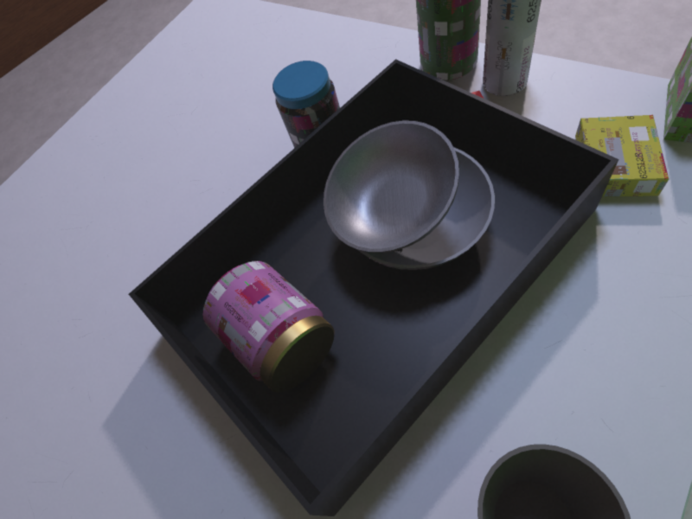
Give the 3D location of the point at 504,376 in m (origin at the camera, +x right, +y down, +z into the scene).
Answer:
(0.139, 0.103, 0.404)

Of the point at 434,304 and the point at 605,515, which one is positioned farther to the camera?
the point at 434,304

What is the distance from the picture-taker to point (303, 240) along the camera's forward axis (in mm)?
514

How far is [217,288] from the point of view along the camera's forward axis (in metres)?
0.41

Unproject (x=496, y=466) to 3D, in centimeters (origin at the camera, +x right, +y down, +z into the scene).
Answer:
(9.7, 13.3, 29.7)

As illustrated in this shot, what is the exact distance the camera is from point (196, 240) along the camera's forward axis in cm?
45.3

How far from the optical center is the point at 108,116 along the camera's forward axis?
27.68 inches

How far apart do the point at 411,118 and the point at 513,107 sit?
0.398 feet

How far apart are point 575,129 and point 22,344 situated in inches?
26.46

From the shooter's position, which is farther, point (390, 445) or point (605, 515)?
point (390, 445)

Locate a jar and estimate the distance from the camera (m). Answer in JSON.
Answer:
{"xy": [304, 98], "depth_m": 0.479}

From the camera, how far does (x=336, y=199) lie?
0.46 m

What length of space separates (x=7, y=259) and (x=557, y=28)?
1755 mm

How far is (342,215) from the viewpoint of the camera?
1.507 ft

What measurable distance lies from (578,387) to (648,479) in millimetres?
78

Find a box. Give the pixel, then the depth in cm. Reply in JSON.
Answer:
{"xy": [631, 150], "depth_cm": 45.8}

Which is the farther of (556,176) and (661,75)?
(661,75)

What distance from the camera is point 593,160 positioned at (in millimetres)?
416

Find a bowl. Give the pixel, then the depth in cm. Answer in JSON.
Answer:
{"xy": [391, 187], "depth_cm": 46.4}

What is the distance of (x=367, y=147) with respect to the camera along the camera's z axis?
46.6 centimetres
